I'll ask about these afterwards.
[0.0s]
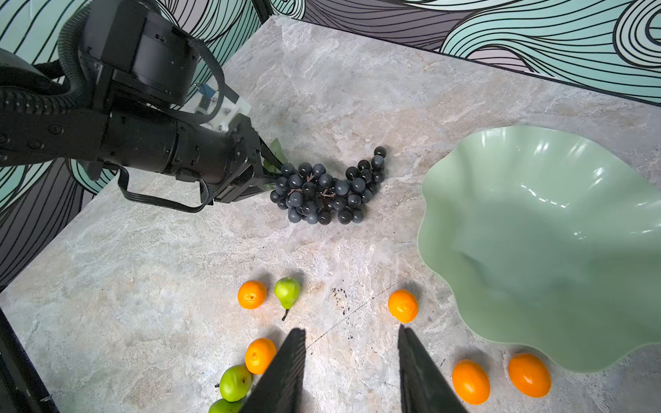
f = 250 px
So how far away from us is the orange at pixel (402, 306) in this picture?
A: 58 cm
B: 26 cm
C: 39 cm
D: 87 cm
B
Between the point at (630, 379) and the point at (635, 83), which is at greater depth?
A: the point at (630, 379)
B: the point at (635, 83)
B
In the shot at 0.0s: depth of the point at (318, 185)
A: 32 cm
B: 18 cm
A
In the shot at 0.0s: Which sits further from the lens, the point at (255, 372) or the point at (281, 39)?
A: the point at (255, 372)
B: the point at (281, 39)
B
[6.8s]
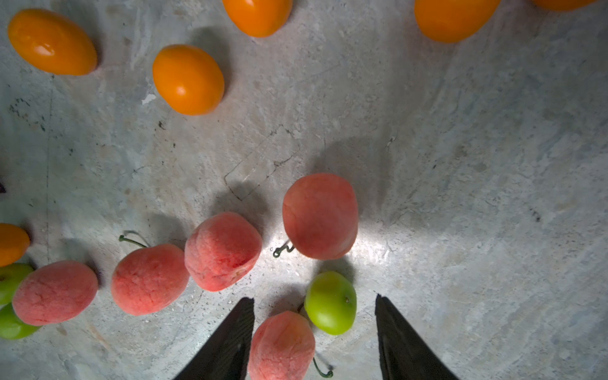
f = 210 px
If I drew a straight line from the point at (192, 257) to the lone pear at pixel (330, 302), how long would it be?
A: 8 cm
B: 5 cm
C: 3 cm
A
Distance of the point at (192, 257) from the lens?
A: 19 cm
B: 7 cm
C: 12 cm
C
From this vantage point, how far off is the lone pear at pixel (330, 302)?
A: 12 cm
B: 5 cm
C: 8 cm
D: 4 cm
A
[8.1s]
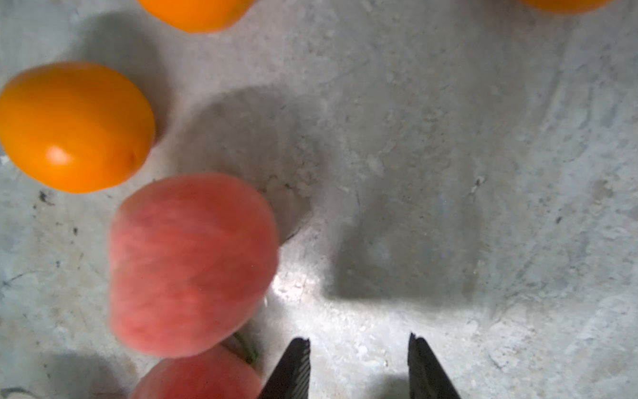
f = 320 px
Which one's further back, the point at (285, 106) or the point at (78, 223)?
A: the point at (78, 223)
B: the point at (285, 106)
A
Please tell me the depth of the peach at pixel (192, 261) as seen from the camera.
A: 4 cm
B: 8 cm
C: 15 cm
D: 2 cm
B
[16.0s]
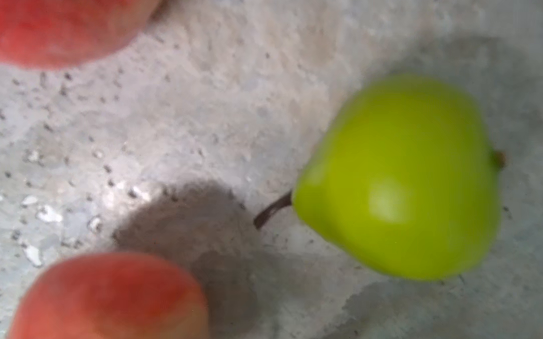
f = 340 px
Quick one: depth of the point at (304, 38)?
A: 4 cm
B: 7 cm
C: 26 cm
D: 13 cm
B
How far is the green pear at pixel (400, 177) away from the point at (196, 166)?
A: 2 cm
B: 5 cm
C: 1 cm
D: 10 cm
B
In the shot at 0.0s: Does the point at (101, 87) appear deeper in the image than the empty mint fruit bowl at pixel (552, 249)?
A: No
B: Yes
A
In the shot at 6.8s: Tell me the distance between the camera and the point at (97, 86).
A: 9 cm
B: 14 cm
B
